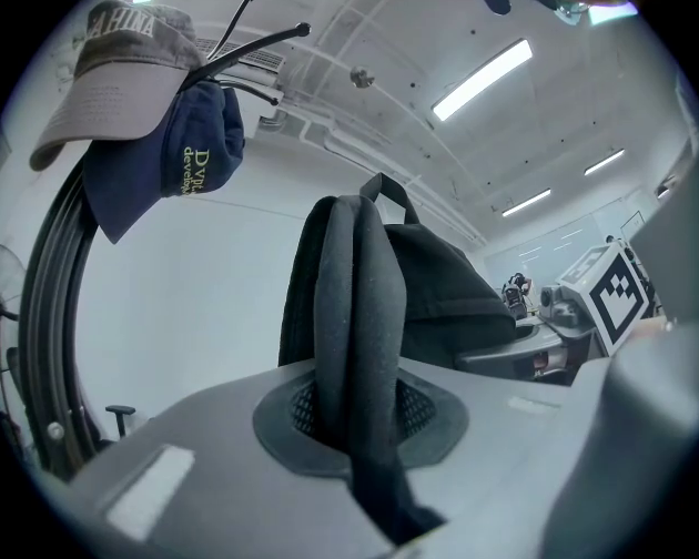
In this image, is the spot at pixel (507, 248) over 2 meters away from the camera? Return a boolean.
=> True
